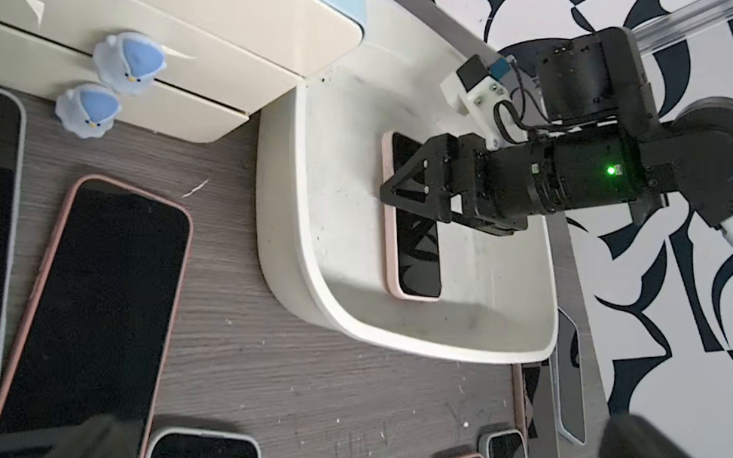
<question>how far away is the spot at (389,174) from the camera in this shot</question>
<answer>roughly 18.9 in</answer>
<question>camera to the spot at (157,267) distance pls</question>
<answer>roughly 12.1 in</answer>
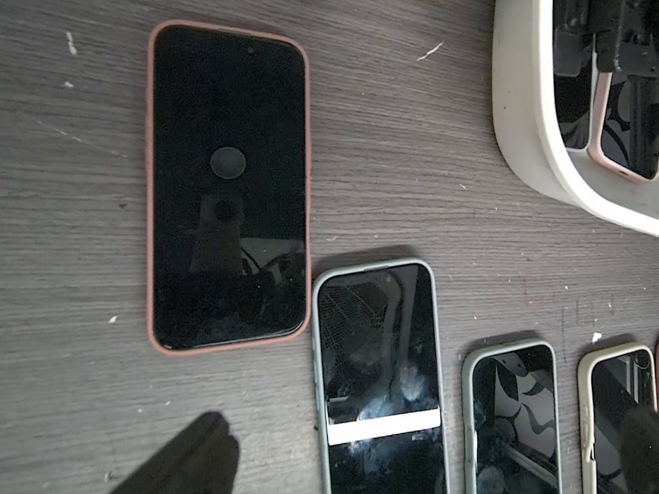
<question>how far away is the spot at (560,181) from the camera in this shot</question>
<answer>roughly 7.7 in</answer>
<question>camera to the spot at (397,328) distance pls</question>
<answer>roughly 9.8 in</answer>
